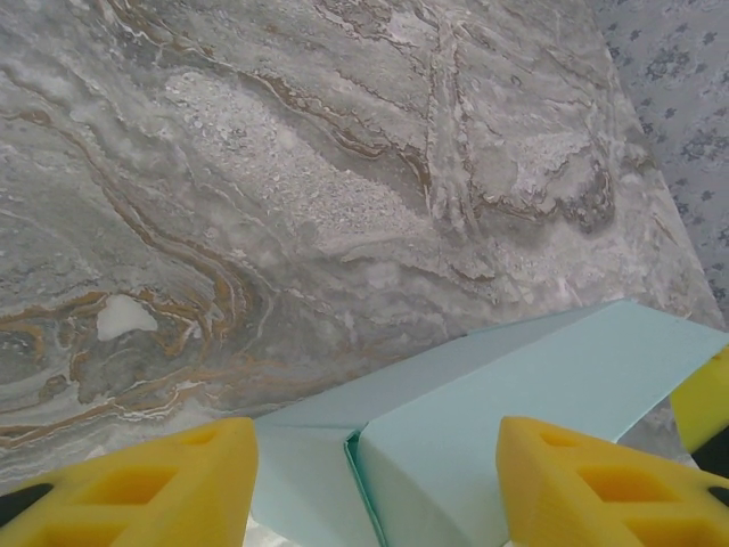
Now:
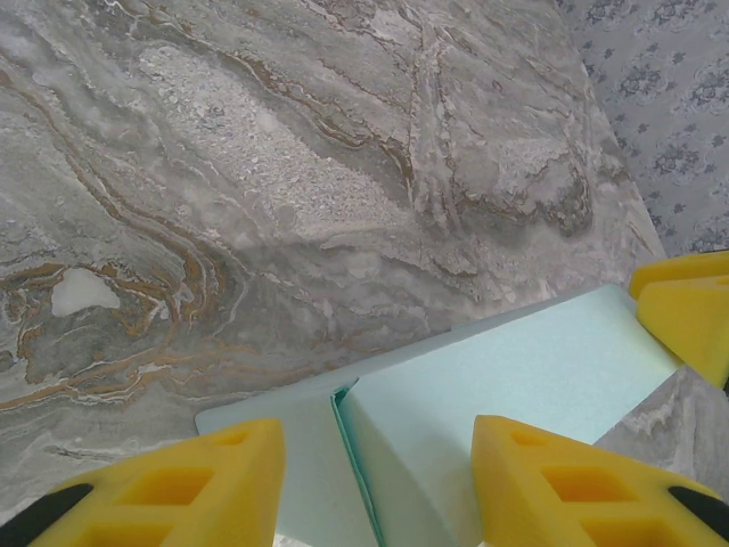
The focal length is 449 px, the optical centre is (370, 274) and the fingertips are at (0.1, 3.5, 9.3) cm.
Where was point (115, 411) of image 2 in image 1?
[157, 426]
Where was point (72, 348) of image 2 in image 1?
[117, 369]
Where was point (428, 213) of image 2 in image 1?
[446, 219]
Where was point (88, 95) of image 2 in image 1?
[120, 127]
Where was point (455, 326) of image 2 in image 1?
[472, 331]
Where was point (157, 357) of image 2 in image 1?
[192, 374]
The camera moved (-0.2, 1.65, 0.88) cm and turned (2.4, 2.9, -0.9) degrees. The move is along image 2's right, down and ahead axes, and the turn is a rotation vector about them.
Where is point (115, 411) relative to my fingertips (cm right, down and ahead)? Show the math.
Same point in image 1: (157, 426)
Lens distortion: small
Corrected for the turn = (157, 426) rotated by (-2.4, -2.9, 0.9) degrees = (122, 448)
Disparity in y = 448 - 411 = 37 px
Pixels from centre = 448 - 274 = 174 px
Depth = (focal length * move down - pixels from centre * move ahead) / disparity = (449 * 1.65 - 174 * 0.88) / 37 = (740.85 - 153.12) / 37 = 587.73 / 37 = 15.9 cm
Right of the camera = (x - centre x) * depth / focal length = (115 - 370) * 15.9 / 449 = -9.0 cm
Down from the camera = (y - centre y) * depth / focal length = (411 - 274) * 15.9 / 449 = 4.9 cm
Offset = (right, down, depth) - fingertips = (-9.0, 4.9, 15.9) - (0.1, 3.5, 9.3) = (-9.1, 1.4, 6.6) cm
Would closing now pinch that exact spot? no
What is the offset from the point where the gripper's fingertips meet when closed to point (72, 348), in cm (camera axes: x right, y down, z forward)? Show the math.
Same point in image 1: (117, 369)
Lens distortion: small
Corrected for the turn = (117, 369) rotated by (-2.4, -2.9, 0.9) degrees = (82, 388)
Disparity in y = 388 - 348 = 40 px
Pixels from centre = 388 - 274 = 114 px
Depth = (focal length * move down - pixels from centre * move ahead) / disparity = (449 * 1.65 - 114 * 0.88) / 40 = (740.85 - 100.32) / 40 = 640.53 / 40 = 16.0 cm
Right of the camera ≈ -10.8 cm
Down from the camera ≈ 2.7 cm
Offset = (right, down, depth) - fingertips = (-10.8, 2.7, 16.0) - (0.1, 3.5, 9.3) = (-10.9, -0.8, 6.7) cm
Would closing now pinch that exact spot? no
